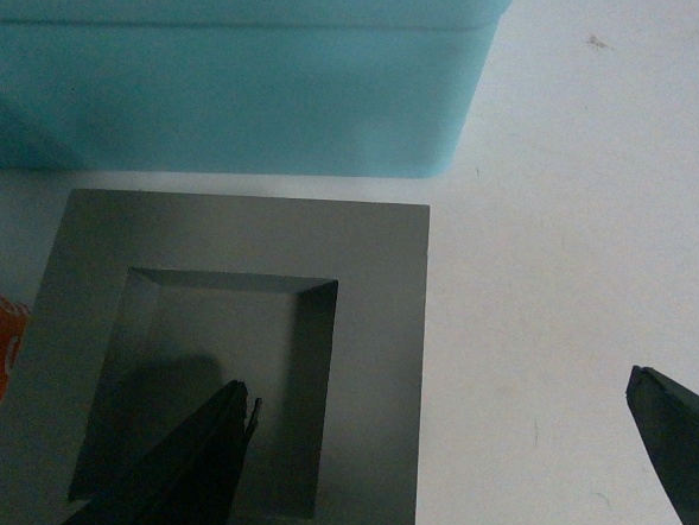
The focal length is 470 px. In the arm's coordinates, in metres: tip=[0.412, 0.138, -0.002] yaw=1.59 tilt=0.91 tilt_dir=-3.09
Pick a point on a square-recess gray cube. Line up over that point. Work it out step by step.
Square-recess gray cube: at (369, 347)
Spot straight below the gripper: (417, 388)
Offset right in the picture: about -0.010 m
Offset up in the picture: about 0.009 m
Picture right, in the arm's axes = (cos(yaw), sin(yaw)) = (cos(1.59), sin(1.59)) = (-0.019, 1.000)
Picture up, in the arm's axes = (-sin(yaw), cos(yaw)) = (-1.000, -0.019)
Move = offset right * picture right + offset up * picture up = -0.010 * (-0.019, 1.000) + 0.009 * (-1.000, -0.019) = (-0.009, -0.010) m
Target = tip + move = (0.412, 0.138) + (-0.009, -0.010) = (0.403, 0.128) m
Distance to move = sqrt((-0.009)^2 + (-0.010)^2) = 0.013 m
Lined up before the move (within 0.02 m)? 0.013 < 0.02, so yes
